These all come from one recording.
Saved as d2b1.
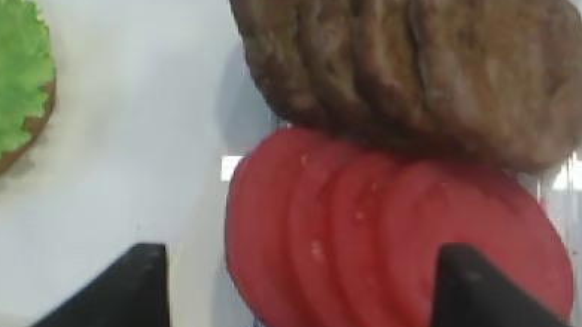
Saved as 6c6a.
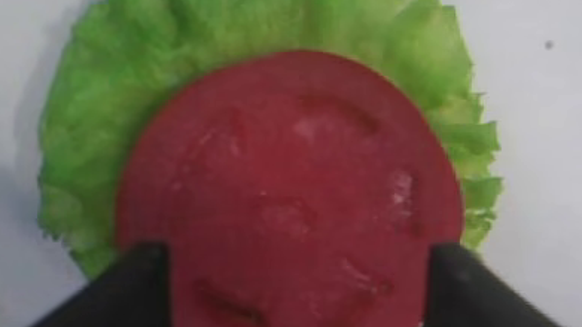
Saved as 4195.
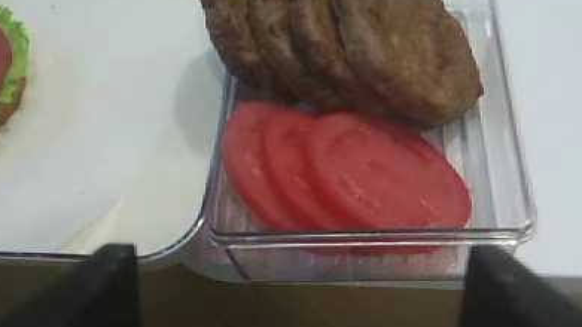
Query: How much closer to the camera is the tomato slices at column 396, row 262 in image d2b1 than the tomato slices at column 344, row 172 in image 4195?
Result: 62 millimeters.
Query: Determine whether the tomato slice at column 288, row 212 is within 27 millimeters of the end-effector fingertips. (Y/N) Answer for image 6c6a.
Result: N.
